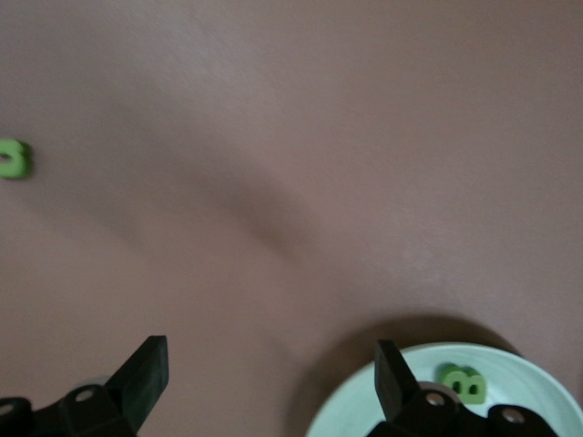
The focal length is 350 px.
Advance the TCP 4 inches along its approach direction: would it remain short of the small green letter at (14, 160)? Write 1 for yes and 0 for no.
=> 0
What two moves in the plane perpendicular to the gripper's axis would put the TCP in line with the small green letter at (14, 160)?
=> The gripper should go 17.1 centimetres to the left and 9.6 centimetres up.
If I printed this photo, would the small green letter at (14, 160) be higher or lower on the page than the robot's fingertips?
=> In the photo, the small green letter at (14, 160) appears higher than the robot's fingertips.
